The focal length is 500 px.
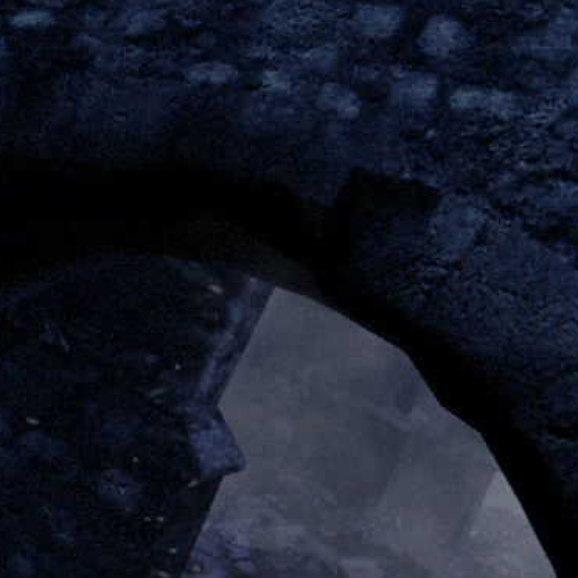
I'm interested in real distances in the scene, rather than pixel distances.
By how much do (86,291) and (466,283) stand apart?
235 cm

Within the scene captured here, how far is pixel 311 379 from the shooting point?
11058mm

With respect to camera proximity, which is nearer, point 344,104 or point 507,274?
point 507,274

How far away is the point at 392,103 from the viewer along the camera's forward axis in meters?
0.93

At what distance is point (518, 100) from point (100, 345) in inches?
91.9

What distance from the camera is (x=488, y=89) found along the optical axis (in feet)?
2.91

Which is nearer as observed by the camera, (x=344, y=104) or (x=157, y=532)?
(x=344, y=104)

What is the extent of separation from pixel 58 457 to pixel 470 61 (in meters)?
2.56

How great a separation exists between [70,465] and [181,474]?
1.95 feet

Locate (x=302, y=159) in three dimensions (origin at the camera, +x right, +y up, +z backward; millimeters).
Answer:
(26, 245, -948)

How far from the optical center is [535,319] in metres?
0.76

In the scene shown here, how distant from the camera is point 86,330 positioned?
8.74 ft

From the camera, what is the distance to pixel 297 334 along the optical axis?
30.0ft

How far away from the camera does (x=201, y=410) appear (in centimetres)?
275

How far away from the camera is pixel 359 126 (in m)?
0.94

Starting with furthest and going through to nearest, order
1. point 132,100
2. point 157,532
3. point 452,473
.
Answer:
point 452,473 → point 157,532 → point 132,100

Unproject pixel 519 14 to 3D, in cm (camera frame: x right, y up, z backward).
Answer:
(43, 50, -91)

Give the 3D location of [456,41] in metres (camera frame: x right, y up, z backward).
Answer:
(0.31, 0.46, -0.93)

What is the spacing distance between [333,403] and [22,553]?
8476mm

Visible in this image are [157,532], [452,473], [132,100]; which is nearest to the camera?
[132,100]

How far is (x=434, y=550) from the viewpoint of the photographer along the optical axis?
32.3 feet

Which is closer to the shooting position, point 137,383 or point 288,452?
point 137,383

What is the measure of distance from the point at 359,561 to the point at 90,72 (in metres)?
7.06
